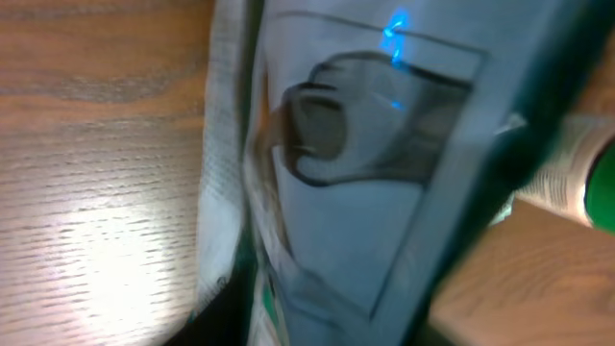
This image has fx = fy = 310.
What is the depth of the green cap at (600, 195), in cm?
18.3
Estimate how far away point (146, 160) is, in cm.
15.9
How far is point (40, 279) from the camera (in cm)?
15.9
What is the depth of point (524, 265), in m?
0.283
